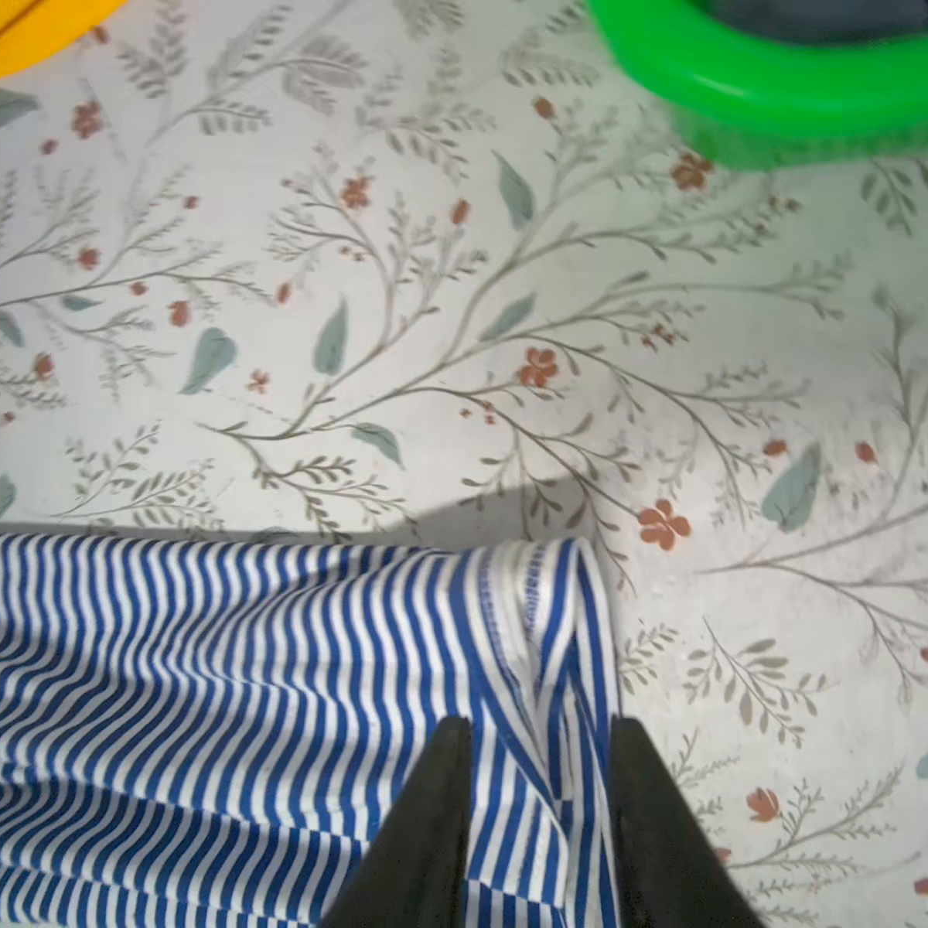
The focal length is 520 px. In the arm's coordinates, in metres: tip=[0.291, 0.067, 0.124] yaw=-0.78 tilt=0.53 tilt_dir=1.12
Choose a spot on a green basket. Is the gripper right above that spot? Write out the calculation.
Green basket: pixel (769, 104)
Going straight down, the gripper lands at: (583, 613)
Error right in the image: about 0.046 m
Error up in the image: about 0.119 m
Image right, in the arm's axes = (cos(yaw), sin(yaw)) = (cos(-0.78), sin(-0.78)) = (0.711, -0.703)
Image up, in the arm's axes = (-sin(yaw), cos(yaw)) = (0.703, 0.711)
Move = error right * image right + error up * image up = 0.046 * (0.711, -0.703) + 0.119 * (0.703, 0.711) = (0.116, 0.052) m
Target = tip + move = (0.291, 0.067) + (0.116, 0.052) = (0.407, 0.119) m
Length of the move = sqrt(0.116^2 + 0.052^2) = 0.127 m
Lined up (within 0.02 m)? 0.127 >= 0.02, so no
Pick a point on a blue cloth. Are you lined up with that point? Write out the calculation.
Blue cloth: pixel (140, 723)
Going straight down, the gripper lands at: (583, 613)
Error right in the image: about -0.193 m
Error up in the image: about -0.055 m
Image right, in the arm's axes = (cos(yaw), sin(yaw)) = (cos(-0.78), sin(-0.78)) = (0.711, -0.703)
Image up, in the arm's axes = (-sin(yaw), cos(yaw)) = (0.703, 0.711)
Move = error right * image right + error up * image up = -0.193 * (0.711, -0.703) + (-0.055) * (0.703, 0.711) = (-0.176, 0.097) m
Target = tip + move = (0.291, 0.067) + (-0.176, 0.097) = (0.115, 0.164) m
Length of the move = sqrt((-0.176)^2 + 0.097^2) = 0.201 m
Lined up (within 0.02 m)? 0.201 >= 0.02, so no
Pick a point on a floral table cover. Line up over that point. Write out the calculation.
Floral table cover: pixel (321, 268)
Going straight down, the gripper lands at: (583, 613)
Error right in the image: about -0.115 m
Error up in the image: about 0.129 m
Image right, in the arm's axes = (cos(yaw), sin(yaw)) = (cos(-0.78), sin(-0.78)) = (0.711, -0.703)
Image up, in the arm's axes = (-sin(yaw), cos(yaw)) = (0.703, 0.711)
Move = error right * image right + error up * image up = -0.115 * (0.711, -0.703) + 0.129 * (0.703, 0.711) = (0.009, 0.173) m
Target = tip + move = (0.291, 0.067) + (0.009, 0.173) = (0.300, 0.240) m
Length of the move = sqrt(0.009^2 + 0.173^2) = 0.173 m
Lined up before moving (within 0.02 m)? 0.173 >= 0.02, so no
